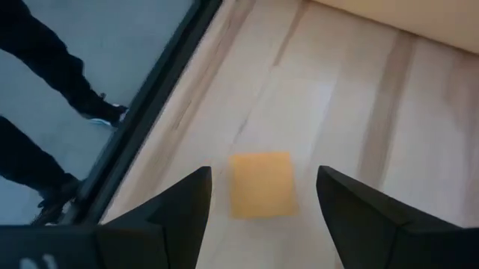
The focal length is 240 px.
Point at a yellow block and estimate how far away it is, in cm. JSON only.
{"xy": [263, 196], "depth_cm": 14.2}
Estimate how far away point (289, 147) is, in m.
0.150
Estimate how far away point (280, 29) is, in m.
0.178
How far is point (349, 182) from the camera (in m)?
0.086
